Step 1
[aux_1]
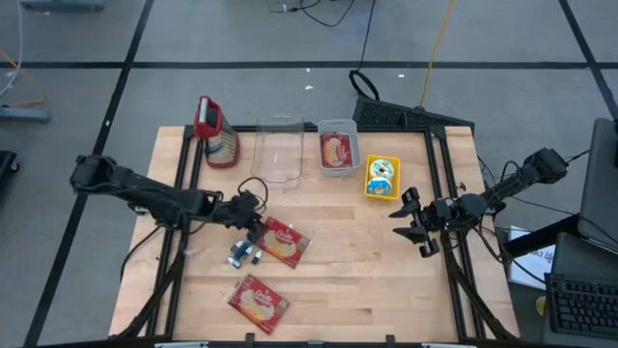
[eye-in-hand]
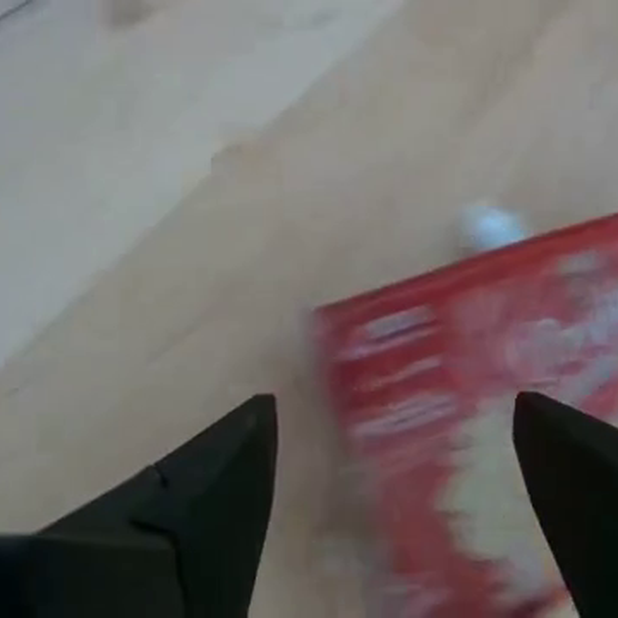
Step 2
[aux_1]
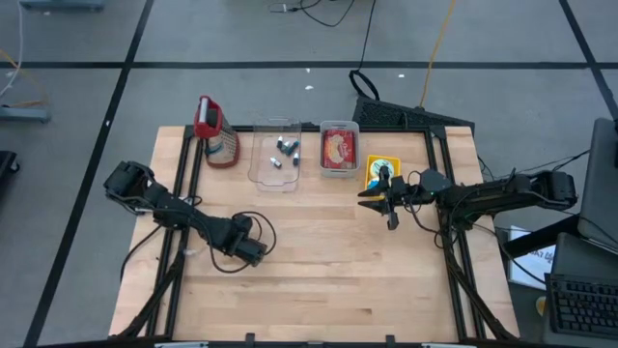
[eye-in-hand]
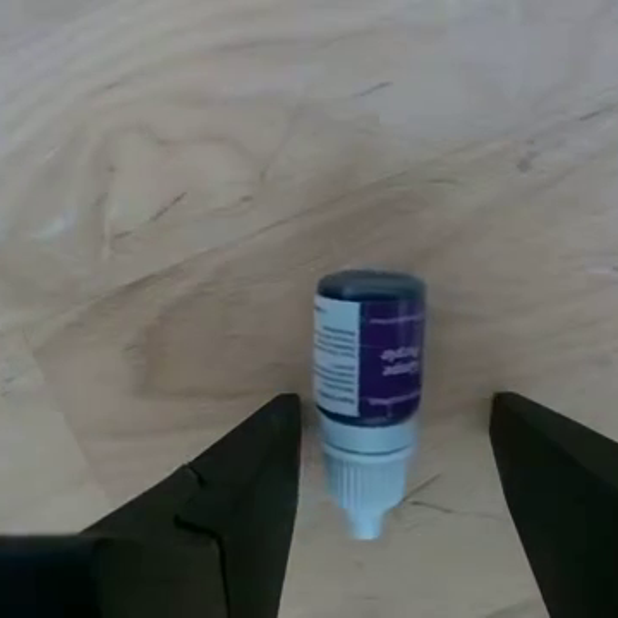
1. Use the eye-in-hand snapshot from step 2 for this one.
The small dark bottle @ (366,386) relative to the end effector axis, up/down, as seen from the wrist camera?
up: 0.4 inches
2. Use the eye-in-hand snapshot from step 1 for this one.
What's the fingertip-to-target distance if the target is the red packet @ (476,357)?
1.9 inches
